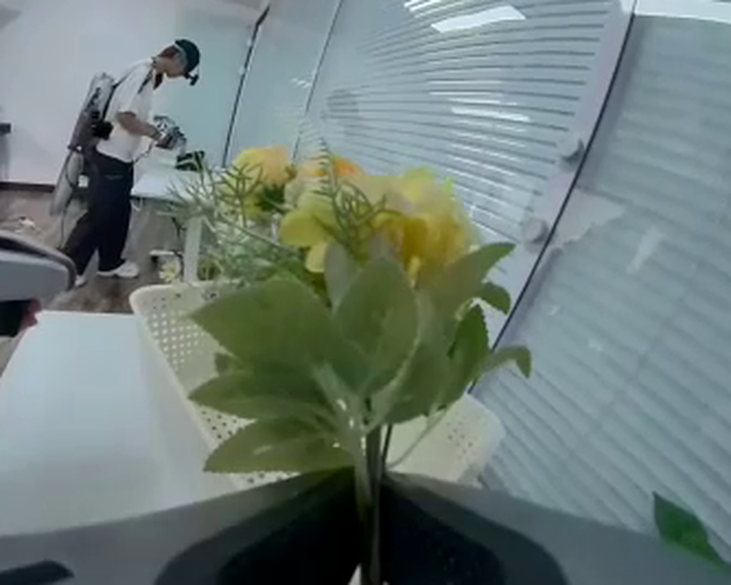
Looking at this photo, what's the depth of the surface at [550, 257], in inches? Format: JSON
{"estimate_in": 14}

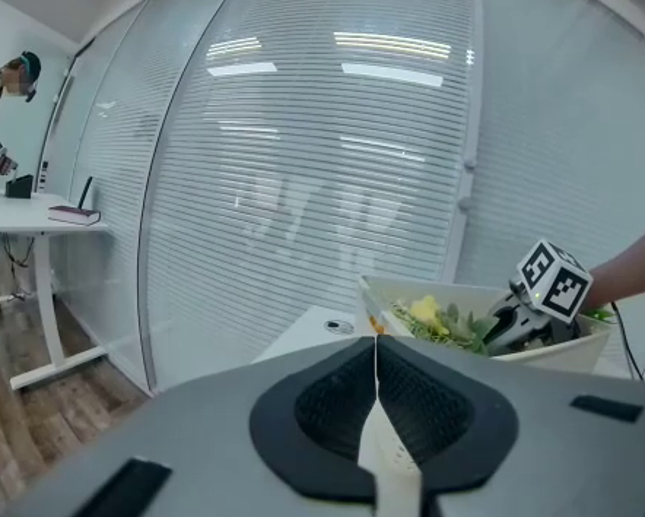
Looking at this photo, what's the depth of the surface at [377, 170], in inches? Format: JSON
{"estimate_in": 20}

